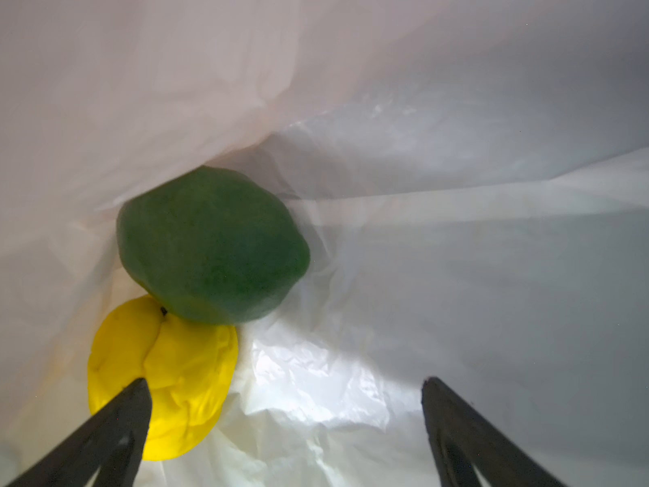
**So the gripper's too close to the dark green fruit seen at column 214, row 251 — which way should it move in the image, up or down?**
down

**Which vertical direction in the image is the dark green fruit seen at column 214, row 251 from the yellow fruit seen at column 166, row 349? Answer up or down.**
up

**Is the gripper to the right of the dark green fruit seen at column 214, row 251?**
yes

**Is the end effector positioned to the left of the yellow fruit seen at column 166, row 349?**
no

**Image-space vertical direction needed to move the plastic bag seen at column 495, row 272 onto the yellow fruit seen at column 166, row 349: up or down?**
down

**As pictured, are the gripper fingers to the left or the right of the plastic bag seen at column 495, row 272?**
left

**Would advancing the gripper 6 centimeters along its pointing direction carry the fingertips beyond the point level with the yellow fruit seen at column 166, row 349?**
yes

